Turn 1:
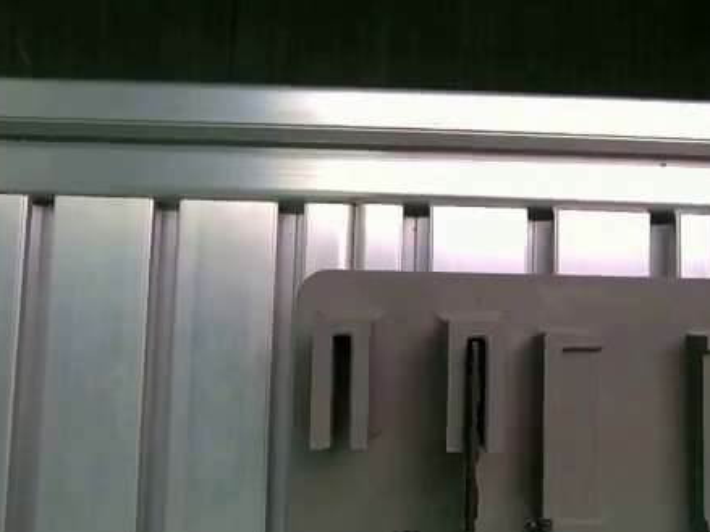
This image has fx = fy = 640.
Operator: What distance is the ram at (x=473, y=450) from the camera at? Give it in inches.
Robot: 6.7
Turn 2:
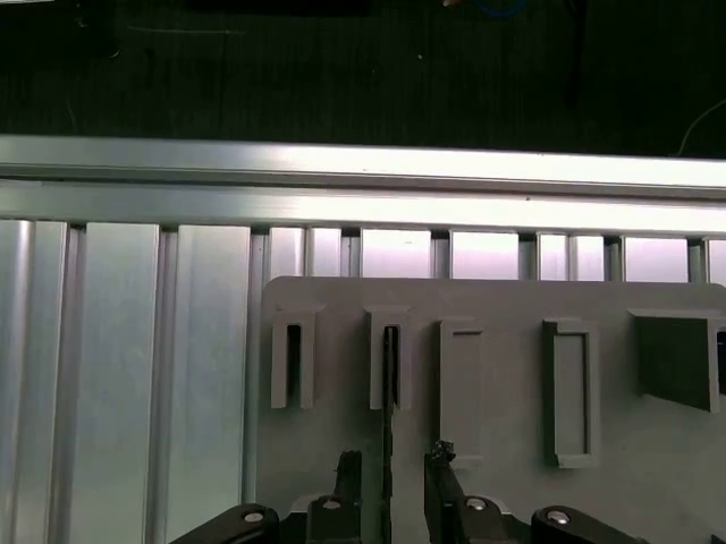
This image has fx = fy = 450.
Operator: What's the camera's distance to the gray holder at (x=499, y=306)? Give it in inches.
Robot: 7.6
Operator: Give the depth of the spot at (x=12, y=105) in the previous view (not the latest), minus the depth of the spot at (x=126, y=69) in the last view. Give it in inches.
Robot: -31.5
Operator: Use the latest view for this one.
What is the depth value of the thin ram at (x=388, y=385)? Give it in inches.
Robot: 6.6
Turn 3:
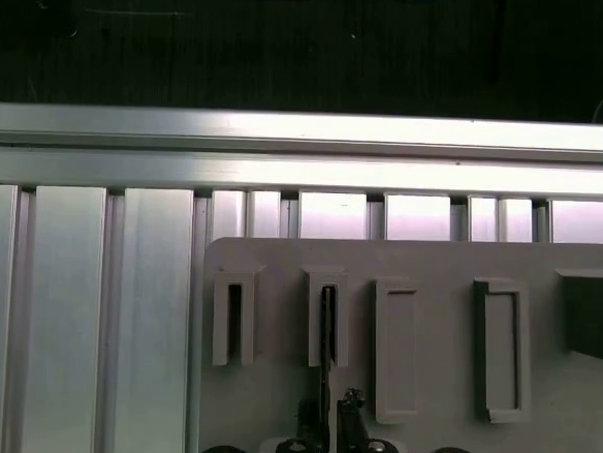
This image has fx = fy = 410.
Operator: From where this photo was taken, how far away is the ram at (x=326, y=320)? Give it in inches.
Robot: 6.2
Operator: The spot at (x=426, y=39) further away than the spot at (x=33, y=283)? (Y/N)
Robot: Y
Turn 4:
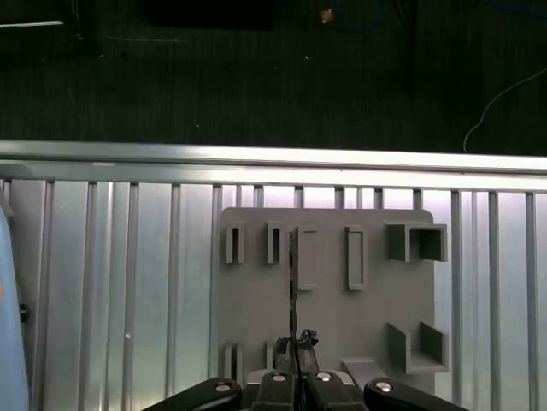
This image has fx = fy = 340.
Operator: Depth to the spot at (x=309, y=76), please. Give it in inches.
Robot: 46.4
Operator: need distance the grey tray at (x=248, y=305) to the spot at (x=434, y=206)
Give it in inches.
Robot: 8.2
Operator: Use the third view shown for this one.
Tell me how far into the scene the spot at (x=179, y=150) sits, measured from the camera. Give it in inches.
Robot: 7.5
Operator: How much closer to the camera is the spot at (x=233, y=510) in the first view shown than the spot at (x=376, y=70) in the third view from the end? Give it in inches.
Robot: 33.1
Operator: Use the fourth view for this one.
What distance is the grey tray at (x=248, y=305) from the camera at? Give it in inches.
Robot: 12.6
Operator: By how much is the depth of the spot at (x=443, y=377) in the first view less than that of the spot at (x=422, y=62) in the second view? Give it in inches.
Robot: 33.5
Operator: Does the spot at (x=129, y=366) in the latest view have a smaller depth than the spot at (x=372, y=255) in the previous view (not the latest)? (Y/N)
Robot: N
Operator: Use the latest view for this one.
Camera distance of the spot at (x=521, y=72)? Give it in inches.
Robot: 48.7
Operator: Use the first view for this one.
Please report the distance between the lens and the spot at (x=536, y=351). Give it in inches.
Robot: 7.5
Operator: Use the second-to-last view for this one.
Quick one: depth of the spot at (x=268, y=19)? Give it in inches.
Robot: 41.2
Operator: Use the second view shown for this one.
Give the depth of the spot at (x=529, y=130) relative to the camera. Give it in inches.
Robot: 41.2
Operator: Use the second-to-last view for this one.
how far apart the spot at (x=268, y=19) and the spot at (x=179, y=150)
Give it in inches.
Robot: 38.9
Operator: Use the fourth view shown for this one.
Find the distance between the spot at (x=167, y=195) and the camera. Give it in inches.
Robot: 12.8
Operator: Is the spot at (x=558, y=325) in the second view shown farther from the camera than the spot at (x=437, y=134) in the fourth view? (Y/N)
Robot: N
